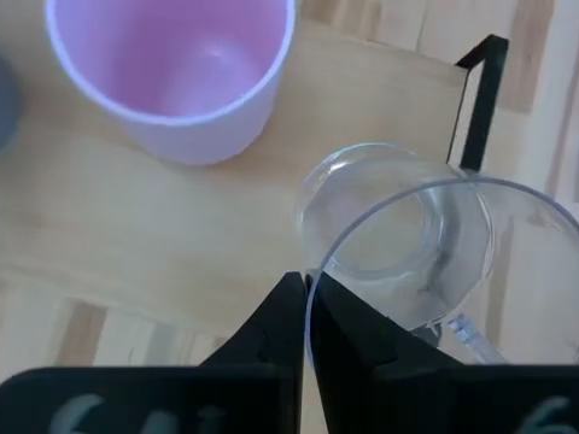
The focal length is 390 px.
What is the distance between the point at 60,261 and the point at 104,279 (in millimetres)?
26

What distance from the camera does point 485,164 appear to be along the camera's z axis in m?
0.412

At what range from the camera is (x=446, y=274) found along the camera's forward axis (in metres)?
0.184

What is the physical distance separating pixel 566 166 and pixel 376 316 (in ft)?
1.471

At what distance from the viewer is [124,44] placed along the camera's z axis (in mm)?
180

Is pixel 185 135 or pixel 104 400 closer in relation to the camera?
pixel 104 400

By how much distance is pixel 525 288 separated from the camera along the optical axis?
0.390m

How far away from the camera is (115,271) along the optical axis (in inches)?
8.44

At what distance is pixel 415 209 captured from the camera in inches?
7.26

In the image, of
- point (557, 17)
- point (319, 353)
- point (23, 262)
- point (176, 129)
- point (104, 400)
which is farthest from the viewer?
point (557, 17)

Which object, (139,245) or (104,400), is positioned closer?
(104,400)

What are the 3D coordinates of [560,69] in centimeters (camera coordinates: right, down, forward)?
(28.9, -15.8, 43.4)

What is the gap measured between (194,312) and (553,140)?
41.3 cm

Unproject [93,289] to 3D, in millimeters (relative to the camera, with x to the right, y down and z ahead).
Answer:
(-110, 41, 212)

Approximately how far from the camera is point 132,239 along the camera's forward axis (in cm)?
21.7

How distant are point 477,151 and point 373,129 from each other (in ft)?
0.194

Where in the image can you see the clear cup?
[444,271]

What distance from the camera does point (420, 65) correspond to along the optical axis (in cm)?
25.0
